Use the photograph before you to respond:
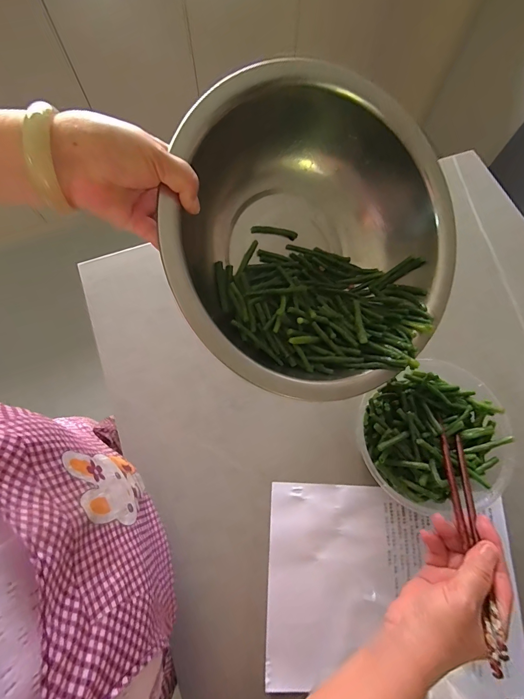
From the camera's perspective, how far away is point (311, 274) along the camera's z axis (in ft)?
1.373

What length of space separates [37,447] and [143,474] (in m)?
0.211

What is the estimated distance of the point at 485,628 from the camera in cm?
27.6

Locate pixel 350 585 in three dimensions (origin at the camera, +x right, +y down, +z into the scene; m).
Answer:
(0.102, 0.271, 0.395)

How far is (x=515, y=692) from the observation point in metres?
0.374

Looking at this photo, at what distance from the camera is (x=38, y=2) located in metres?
0.890

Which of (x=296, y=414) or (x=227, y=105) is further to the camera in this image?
(x=296, y=414)

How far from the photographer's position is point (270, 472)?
17.17 inches

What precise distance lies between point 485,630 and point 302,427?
0.249 m

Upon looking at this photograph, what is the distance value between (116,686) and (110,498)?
0.120m

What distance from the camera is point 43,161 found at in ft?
0.765

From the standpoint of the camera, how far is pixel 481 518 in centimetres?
32.5

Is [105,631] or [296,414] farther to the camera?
[296,414]

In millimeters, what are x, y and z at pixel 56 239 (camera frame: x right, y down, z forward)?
(-992, -531, 1662)

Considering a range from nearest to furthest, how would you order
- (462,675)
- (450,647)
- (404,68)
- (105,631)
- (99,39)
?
(105,631) < (450,647) < (462,675) < (99,39) < (404,68)

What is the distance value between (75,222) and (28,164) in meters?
1.594

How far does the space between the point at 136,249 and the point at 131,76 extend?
1.115m

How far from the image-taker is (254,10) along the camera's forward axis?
1236mm

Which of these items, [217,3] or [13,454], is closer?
[13,454]

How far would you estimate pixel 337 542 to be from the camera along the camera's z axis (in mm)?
414

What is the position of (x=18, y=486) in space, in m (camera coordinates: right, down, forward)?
(-0.152, 0.085, 0.214)

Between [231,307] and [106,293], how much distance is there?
0.230m

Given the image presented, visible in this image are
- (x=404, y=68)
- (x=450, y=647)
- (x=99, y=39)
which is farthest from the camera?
(x=404, y=68)
